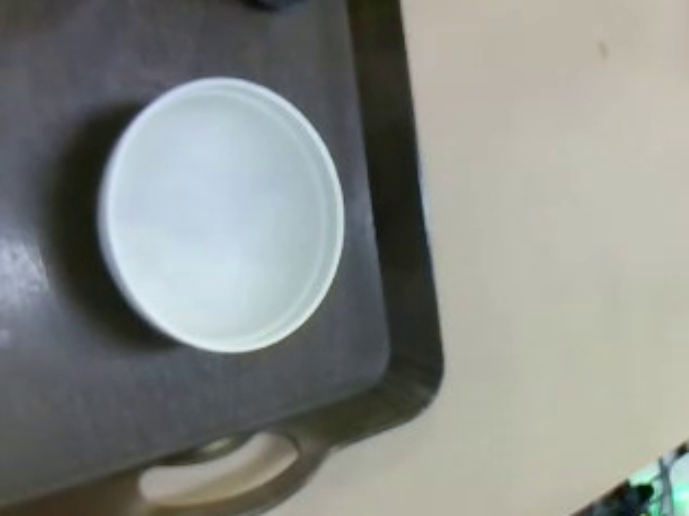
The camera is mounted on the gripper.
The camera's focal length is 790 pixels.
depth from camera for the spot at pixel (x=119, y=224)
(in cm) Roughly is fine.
36 centimetres
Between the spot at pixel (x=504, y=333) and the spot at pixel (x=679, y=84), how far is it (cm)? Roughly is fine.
32 centimetres
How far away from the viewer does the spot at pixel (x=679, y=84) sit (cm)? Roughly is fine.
67 centimetres
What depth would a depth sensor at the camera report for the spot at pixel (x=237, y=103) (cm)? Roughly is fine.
36 centimetres
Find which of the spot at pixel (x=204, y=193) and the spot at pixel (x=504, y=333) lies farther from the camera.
the spot at pixel (x=504, y=333)
